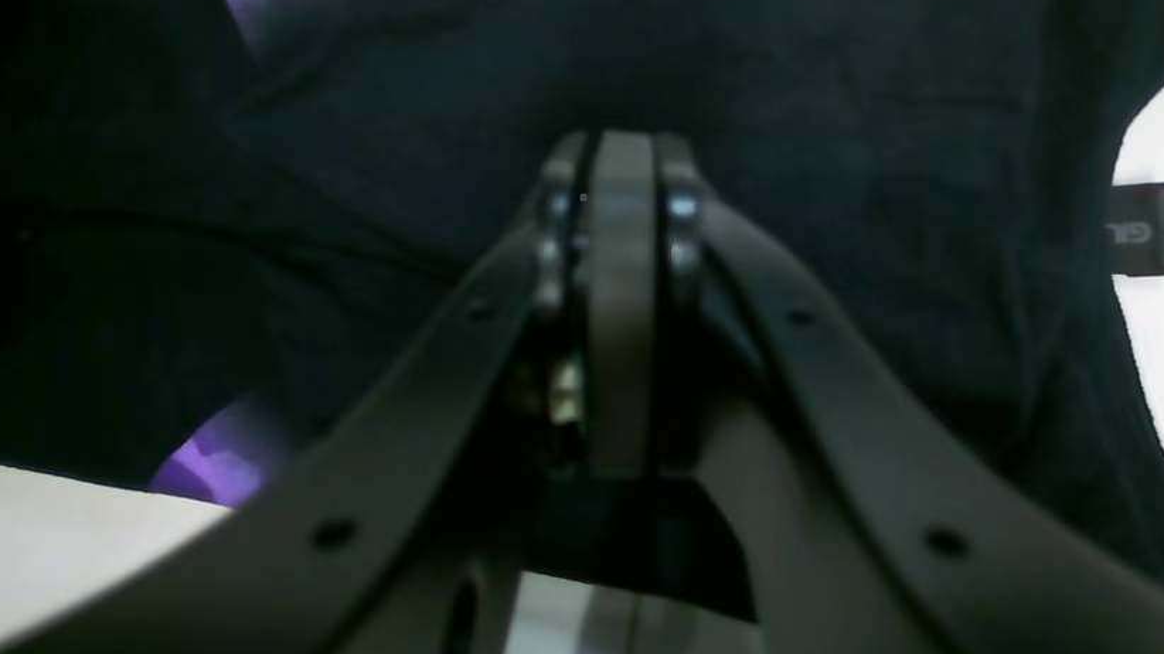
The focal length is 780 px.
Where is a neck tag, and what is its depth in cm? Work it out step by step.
Position in the image: (1147, 228)
Endpoints: (1147, 183), (1151, 276)
Size in pixels = sqrt((1151 - 1147)^2 + (276 - 183)^2) = 93 px
Actual size ≈ 2.2 cm
Distance = focal length * actual size / size in pixels = 780 * 2.2 / 93 = 18.5 cm
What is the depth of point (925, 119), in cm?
18.0
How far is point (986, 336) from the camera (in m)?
0.172
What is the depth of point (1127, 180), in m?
0.184
